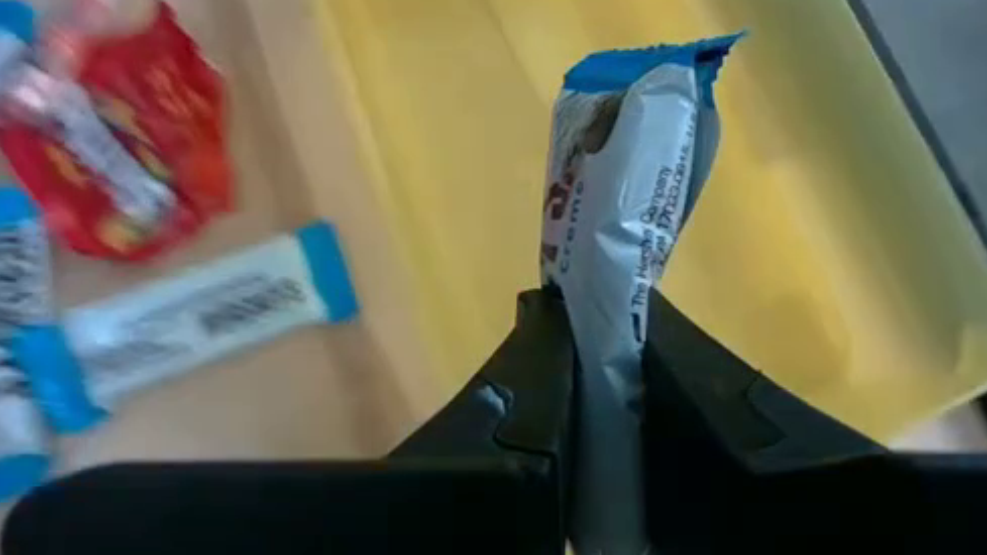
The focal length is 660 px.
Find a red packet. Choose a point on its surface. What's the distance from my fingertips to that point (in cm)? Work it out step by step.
Where the fingertips would meet: at (607, 327), depth ≈ 10.9 cm
Red packet: at (112, 146), depth ≈ 21.3 cm
Forward = object depth − fingertip depth = 21.3 − 10.9 = 10.4 cm
Right of the fingertips ≈ -15.1 cm
Down from the fingertips ≈ -4.1 cm
Straight-line distance = √(forward² + right² + down²) = √(10.4² + (-15.1)² + (-4.1)²) = 18.8 cm
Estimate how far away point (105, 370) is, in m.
0.190
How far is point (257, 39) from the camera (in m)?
0.249
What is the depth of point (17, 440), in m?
0.181
